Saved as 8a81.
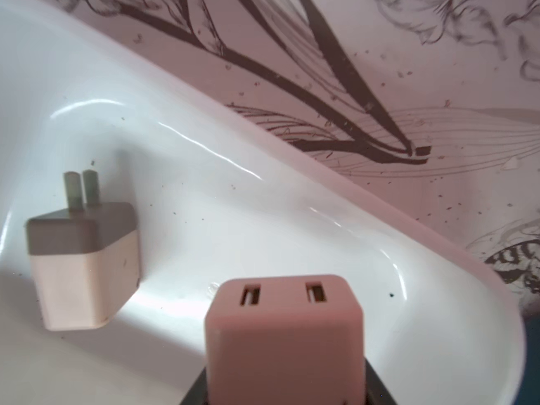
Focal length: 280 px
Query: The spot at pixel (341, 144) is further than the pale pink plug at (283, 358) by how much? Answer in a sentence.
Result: Depth difference is 8.8 cm.
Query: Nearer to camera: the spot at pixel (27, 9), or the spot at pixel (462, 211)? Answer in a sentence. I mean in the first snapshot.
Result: The spot at pixel (27, 9) is the nearer one.
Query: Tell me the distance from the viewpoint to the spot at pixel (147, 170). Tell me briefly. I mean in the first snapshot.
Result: Approximately 15.4 cm.
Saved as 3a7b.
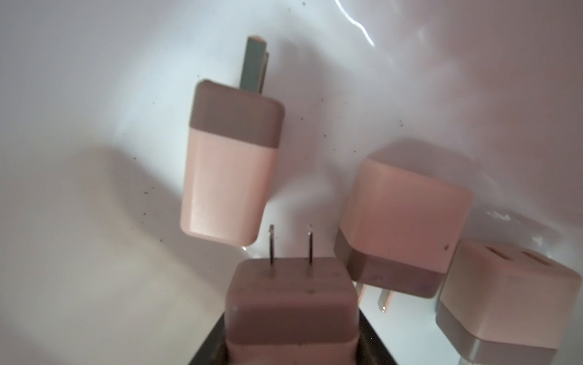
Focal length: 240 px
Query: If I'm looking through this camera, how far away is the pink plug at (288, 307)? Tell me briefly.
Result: 6.9 cm.
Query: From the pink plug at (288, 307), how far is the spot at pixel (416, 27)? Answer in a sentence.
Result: I'd say 11.5 cm.
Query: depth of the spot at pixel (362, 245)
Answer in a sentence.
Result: That's 9.1 cm.
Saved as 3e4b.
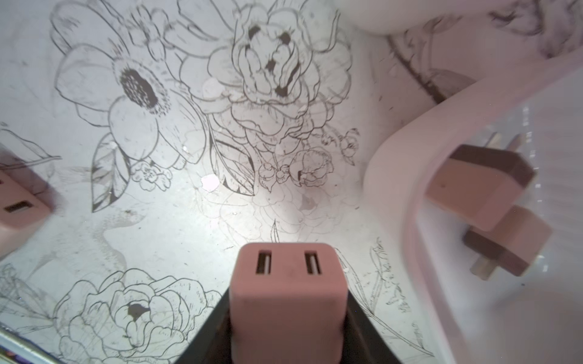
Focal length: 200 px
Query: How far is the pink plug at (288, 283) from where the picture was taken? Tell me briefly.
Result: 6.8 cm.
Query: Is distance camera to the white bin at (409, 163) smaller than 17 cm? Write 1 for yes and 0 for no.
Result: 1
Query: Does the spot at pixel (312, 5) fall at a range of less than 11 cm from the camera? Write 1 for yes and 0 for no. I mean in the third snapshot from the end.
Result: 0
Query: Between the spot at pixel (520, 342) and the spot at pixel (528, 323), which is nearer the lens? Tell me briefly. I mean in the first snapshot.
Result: Should be the spot at pixel (520, 342).
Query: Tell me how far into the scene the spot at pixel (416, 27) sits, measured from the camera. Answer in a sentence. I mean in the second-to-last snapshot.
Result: The depth is 10.1 cm.
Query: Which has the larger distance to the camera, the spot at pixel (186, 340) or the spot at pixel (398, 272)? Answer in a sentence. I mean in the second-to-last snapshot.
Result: I'd go with the spot at pixel (186, 340).
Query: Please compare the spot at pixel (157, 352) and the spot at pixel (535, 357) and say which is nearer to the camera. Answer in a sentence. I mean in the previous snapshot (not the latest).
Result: The spot at pixel (535, 357) is in front.
